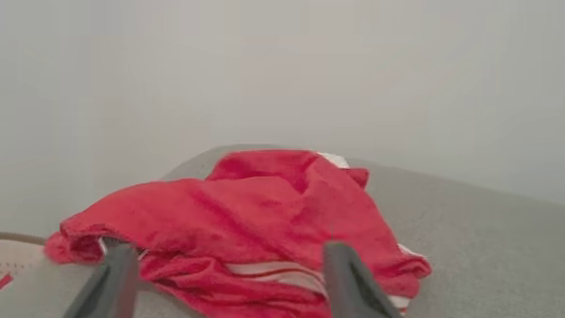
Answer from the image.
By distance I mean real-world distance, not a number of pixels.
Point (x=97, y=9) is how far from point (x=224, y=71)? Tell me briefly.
Around 0.260 meters.
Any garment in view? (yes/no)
Yes.
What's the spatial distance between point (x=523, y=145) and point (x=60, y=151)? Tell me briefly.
approx 0.795 meters
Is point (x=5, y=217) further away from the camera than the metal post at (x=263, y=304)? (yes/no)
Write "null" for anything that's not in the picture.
null
